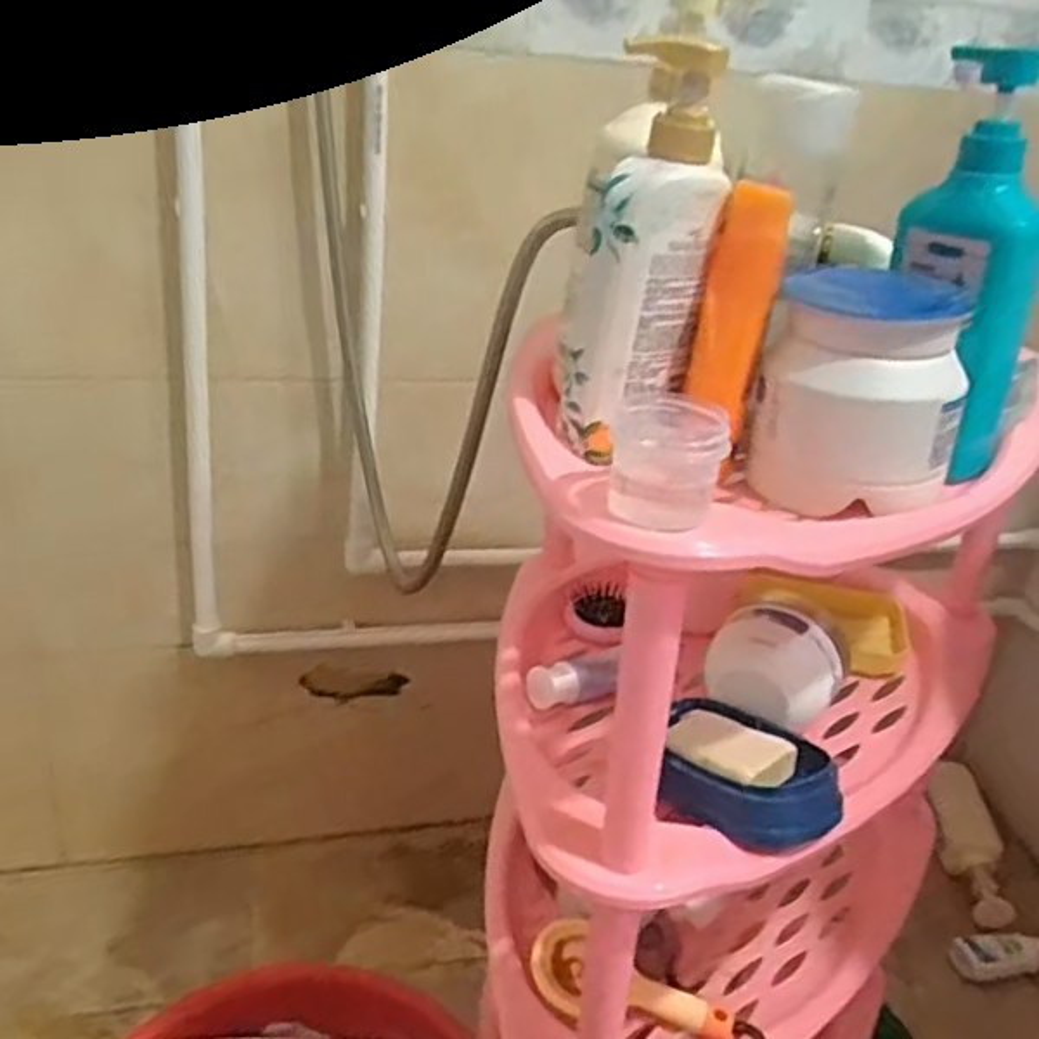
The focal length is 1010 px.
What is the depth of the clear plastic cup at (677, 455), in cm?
46.9
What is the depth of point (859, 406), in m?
0.508
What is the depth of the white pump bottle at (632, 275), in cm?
55.7
